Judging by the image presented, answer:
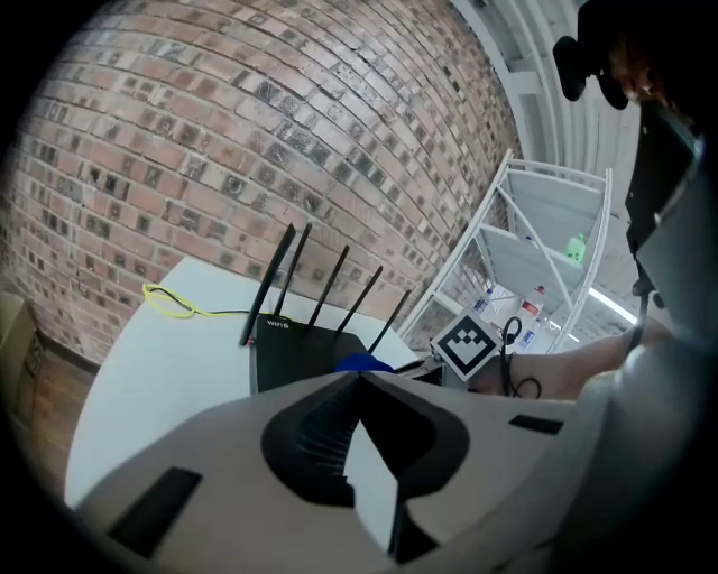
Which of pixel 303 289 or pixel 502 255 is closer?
pixel 303 289

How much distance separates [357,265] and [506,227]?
1415mm

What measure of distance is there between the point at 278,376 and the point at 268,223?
1.240ft

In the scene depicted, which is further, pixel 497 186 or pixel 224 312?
pixel 497 186

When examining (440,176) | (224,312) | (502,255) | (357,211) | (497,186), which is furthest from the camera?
(502,255)

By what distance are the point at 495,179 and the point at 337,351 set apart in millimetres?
1150

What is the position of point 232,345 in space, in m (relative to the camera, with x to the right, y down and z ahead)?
(-0.207, 0.104, 0.235)

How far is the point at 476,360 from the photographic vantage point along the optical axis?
16.3cm

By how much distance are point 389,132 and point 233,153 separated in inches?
17.72

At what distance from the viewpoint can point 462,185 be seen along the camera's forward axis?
66.9cm

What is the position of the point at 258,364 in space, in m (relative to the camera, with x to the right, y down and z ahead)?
(-0.132, 0.110, 0.195)

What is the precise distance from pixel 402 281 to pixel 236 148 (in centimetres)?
75.5

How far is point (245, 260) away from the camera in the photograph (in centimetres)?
42.1

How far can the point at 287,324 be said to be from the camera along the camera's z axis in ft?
1.02

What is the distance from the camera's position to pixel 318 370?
0.828 feet

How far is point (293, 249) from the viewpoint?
474 millimetres

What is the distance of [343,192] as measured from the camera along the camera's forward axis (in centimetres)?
46.2

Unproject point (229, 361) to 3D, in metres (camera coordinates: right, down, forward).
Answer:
(-0.196, 0.120, 0.209)

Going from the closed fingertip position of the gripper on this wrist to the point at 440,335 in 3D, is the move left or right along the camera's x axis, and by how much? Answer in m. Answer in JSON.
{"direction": "right", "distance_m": 0.093}

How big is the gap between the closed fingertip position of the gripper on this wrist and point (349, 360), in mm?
189

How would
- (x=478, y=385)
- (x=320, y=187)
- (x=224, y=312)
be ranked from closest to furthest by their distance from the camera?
(x=478, y=385)
(x=224, y=312)
(x=320, y=187)

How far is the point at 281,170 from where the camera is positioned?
0.36 meters

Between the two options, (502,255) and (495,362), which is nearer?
(495,362)

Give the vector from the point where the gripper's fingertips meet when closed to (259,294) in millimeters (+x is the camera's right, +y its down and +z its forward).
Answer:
(-145, -38, 108)

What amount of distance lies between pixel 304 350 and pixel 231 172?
439mm

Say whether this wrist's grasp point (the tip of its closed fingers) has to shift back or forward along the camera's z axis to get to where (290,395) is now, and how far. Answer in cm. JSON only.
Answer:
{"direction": "back", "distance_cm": 4.1}

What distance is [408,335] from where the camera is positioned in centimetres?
103.5
